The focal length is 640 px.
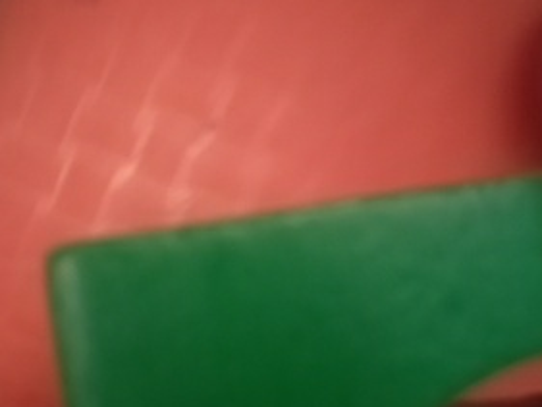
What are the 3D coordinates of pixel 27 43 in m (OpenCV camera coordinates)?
(-0.037, -0.025, 0.097)

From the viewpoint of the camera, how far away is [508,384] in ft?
0.346

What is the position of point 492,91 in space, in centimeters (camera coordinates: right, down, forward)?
(3.7, -1.9, 11.2)

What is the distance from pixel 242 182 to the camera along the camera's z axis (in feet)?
0.331

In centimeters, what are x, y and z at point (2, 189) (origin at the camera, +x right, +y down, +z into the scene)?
(-4.0, -0.2, 9.3)

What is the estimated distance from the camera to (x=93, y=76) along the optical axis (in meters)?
0.098

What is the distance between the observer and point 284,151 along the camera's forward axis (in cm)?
10.3

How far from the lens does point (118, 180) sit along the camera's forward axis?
0.097m

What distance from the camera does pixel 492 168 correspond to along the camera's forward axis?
0.110m

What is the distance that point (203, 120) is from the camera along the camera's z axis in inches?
3.98

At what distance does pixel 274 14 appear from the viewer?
0.106 m

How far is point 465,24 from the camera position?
113mm
